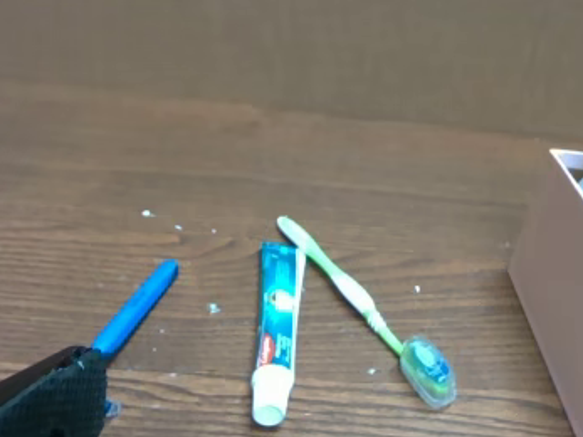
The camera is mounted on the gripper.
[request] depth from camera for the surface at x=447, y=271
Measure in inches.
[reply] 15.4 inches
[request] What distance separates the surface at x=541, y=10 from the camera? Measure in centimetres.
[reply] 53.1 centimetres
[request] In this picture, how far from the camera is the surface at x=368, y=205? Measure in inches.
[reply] 18.1 inches
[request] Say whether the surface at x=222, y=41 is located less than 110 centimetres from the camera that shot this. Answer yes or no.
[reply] yes
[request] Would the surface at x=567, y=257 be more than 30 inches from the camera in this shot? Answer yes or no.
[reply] no
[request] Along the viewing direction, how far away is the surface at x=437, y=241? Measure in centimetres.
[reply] 42.4 centimetres
